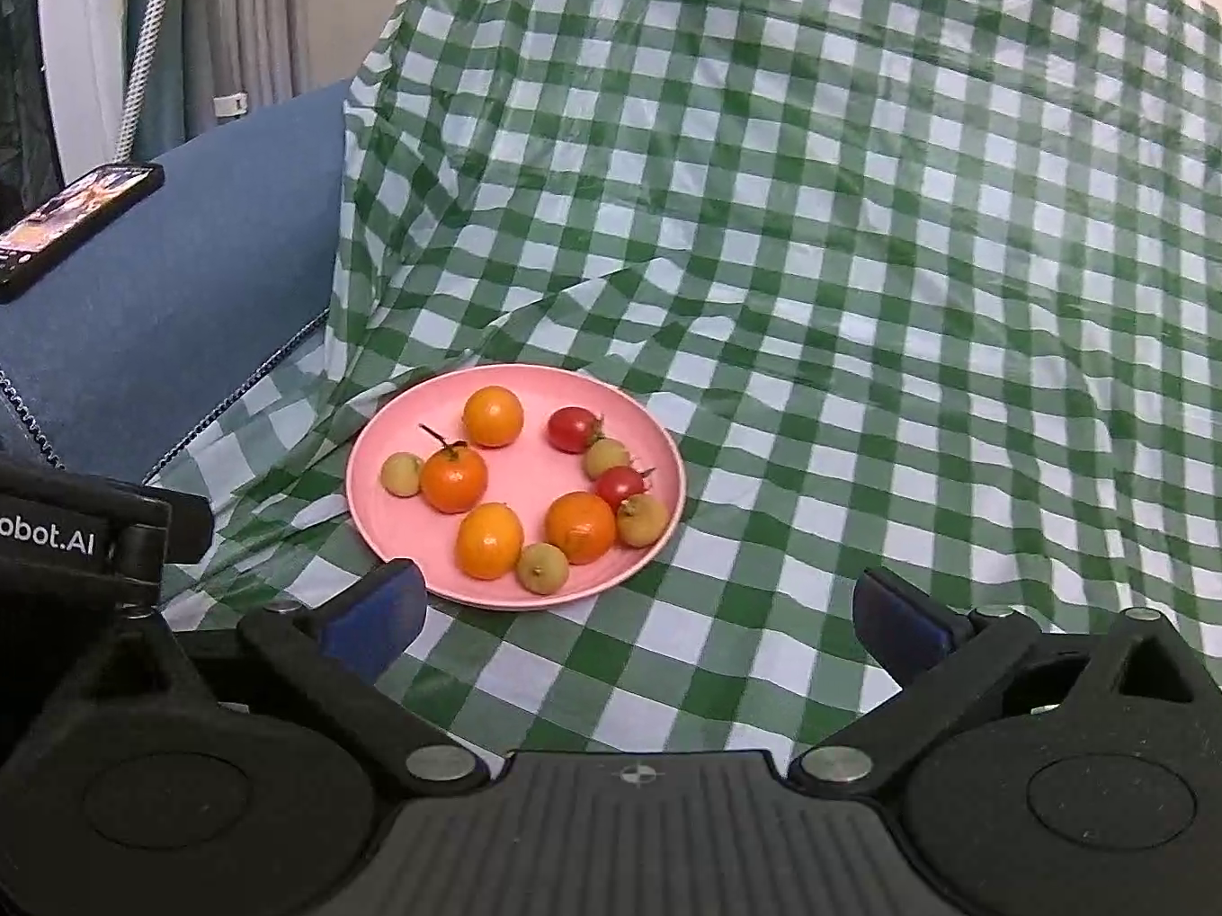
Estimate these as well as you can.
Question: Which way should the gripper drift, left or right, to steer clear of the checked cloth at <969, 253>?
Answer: Left.

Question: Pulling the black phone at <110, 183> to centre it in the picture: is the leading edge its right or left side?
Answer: Right.

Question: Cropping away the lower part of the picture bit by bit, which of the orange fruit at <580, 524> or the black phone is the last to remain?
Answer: The black phone.

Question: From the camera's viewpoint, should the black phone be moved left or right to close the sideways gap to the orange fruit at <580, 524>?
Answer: Right.

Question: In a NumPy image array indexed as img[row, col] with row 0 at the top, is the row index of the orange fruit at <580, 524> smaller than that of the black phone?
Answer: No.

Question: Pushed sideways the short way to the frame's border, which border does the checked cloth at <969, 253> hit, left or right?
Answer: Right.

